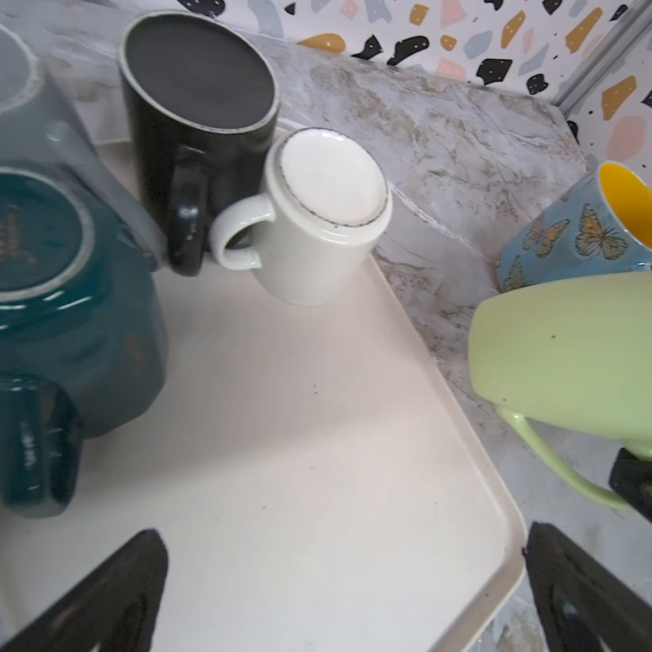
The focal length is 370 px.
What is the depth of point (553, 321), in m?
0.184
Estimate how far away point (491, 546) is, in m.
0.261
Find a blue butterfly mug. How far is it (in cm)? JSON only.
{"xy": [606, 229], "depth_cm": 27.0}
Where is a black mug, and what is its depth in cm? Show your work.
Position in the image: (200, 89)
Edges: (135, 150), (274, 127)
Size in pixels = sqrt((274 - 135)**2 + (150 - 127)**2) = 141 px
True size ~ 7.4 cm
Distance = focal length * true size / size in pixels = 370 * 7.4 / 141 = 19.4 cm
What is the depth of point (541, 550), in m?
0.088
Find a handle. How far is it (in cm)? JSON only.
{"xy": [37, 436], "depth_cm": 13.2}
